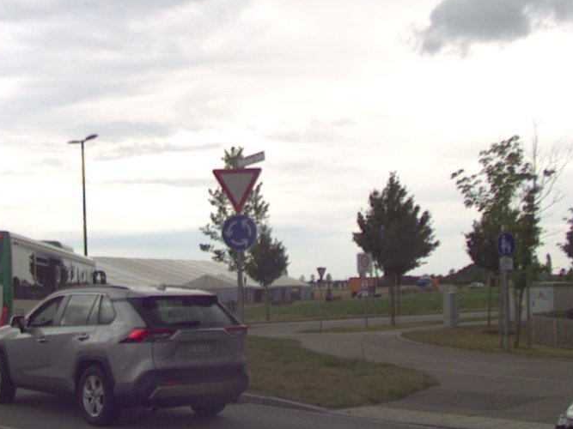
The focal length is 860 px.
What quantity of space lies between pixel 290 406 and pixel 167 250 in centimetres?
382

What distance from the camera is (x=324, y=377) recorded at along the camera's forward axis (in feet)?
54.1

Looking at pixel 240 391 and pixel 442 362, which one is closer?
pixel 240 391

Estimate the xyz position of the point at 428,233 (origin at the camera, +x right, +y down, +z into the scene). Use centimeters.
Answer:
(622, 95, 4059)

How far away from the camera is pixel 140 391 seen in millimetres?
9093

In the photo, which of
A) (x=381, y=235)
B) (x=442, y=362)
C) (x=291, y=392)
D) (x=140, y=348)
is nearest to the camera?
(x=140, y=348)

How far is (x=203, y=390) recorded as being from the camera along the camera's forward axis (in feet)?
30.9

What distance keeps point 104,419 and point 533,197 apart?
59.9 ft

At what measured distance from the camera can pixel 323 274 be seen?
37.2m

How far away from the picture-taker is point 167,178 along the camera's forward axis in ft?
46.3

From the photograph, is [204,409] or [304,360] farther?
[304,360]

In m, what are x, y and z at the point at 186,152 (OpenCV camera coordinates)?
(-1.67, -1.00, 14.26)

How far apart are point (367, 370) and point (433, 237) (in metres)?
23.4

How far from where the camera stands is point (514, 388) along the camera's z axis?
47.2ft

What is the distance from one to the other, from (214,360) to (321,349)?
15.3m

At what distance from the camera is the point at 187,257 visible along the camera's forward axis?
14184 millimetres

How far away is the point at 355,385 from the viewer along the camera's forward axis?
1449 cm

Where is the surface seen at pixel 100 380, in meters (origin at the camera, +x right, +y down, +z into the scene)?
(-2.13, 1.83, 9.50)

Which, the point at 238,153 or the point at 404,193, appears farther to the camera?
the point at 404,193

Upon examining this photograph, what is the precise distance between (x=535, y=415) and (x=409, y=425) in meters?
1.81

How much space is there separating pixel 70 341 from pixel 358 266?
30.3 meters

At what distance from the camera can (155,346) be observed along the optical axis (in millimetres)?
9169

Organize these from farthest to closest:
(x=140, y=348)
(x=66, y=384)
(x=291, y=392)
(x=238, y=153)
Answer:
(x=238, y=153), (x=291, y=392), (x=66, y=384), (x=140, y=348)
